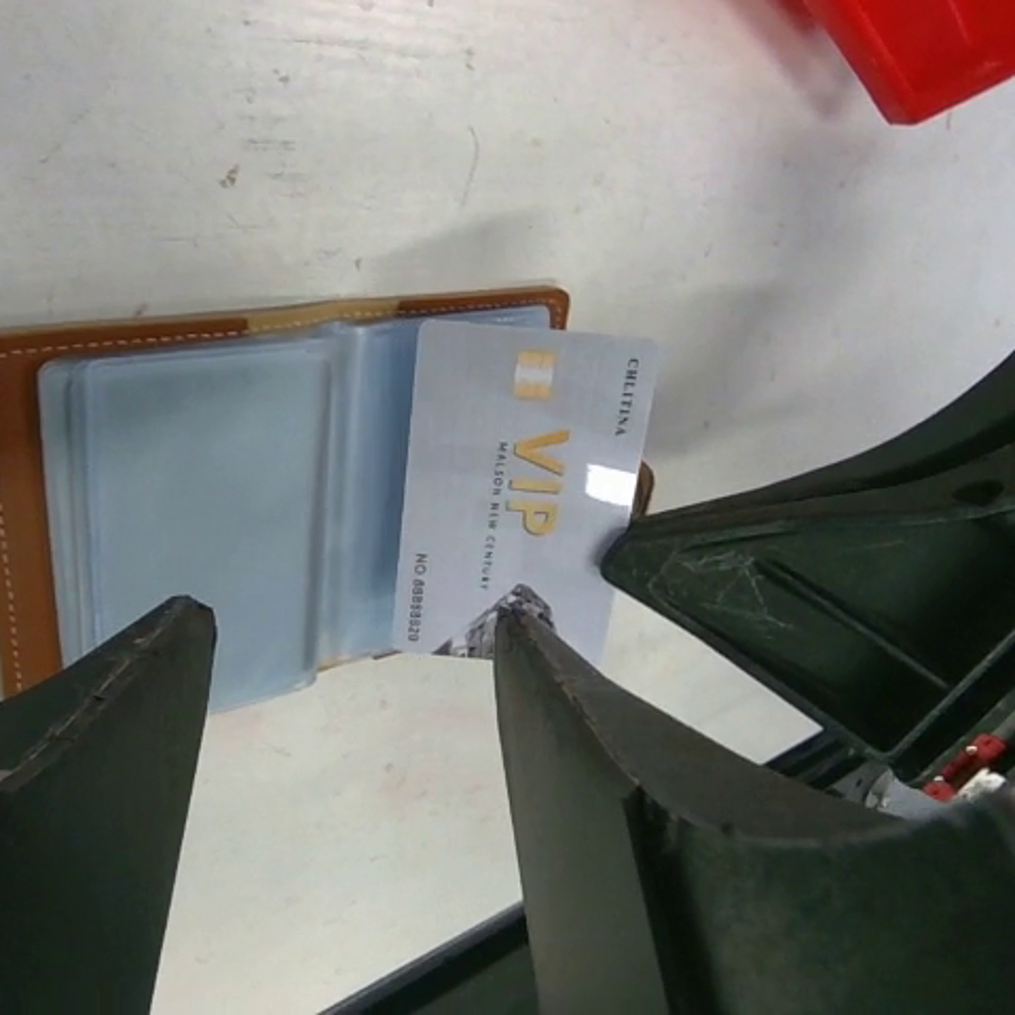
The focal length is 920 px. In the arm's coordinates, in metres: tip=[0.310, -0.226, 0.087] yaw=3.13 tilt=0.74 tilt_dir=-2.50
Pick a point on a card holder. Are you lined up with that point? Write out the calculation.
Card holder: pixel (189, 438)
Going straight down, the gripper lands at: (174, 481)
Error right in the picture ≈ 0.004 m
Error up in the picture ≈ 0.009 m
Picture right, in the arm's axes = (cos(yaw), sin(yaw)) = (cos(3.13), sin(3.13)) = (-1.000, 0.012)
Picture up, in the arm's axes = (-sin(yaw), cos(yaw)) = (-0.012, -1.000)
Move = error right × picture right + error up × picture up = 0.004 × (-1.000, 0.012) + 0.009 × (-0.012, -1.000) = (-0.004, -0.009) m
Target = tip + move = (0.310, -0.226) + (-0.004, -0.009) = (0.306, -0.235) m
Length of the move = √((-0.004)² + (-0.009)²) = 0.010 m
Lined up (within 0.02 m)? 0.010 < 0.02, so yes
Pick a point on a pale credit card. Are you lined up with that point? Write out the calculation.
Pale credit card: pixel (531, 407)
Going straight down, the gripper lands at: (174, 481)
Error right in the picture ≈ 0.077 m
Error up in the picture ≈ 0.011 m
Picture right, in the arm's axes = (cos(yaw), sin(yaw)) = (cos(3.13), sin(3.13)) = (-1.000, 0.012)
Picture up, in the arm's axes = (-sin(yaw), cos(yaw)) = (-0.012, -1.000)
Move = error right × picture right + error up × picture up = 0.077 × (-1.000, 0.012) + 0.011 × (-0.012, -1.000) = (-0.077, -0.010) m
Target = tip + move = (0.310, -0.226) + (-0.077, -0.010) = (0.233, -0.236) m
Length of the move = √((-0.077)² + (-0.010)²) = 0.078 m
Lined up (within 0.02 m)? 0.078 ≥ 0.02, so no
